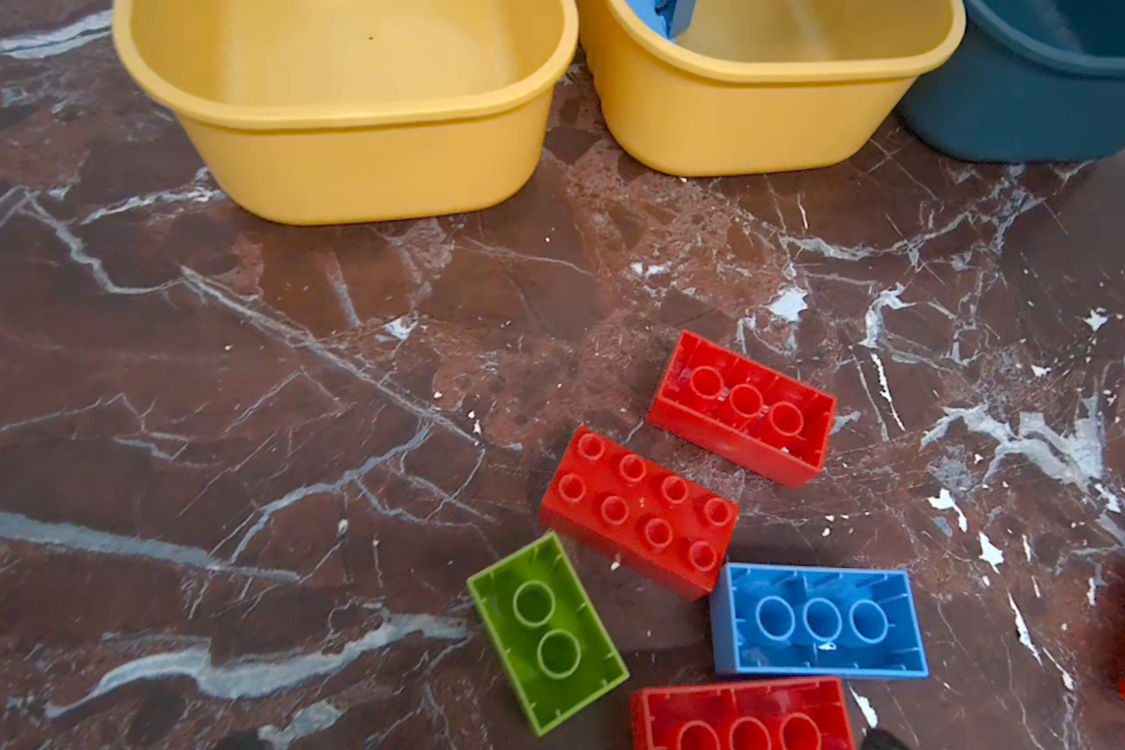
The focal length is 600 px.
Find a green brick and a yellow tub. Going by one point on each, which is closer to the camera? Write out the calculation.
Green brick: at (552, 644), depth ≈ 18.9 cm
Yellow tub: at (351, 40), depth ≈ 30.0 cm
Compare the depths: 18.9 < 30.0
Closer: green brick
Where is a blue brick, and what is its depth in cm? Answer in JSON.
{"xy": [799, 622], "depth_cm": 19.8}
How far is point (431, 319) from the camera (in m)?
0.249
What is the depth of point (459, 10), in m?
0.316
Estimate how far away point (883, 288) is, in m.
0.282
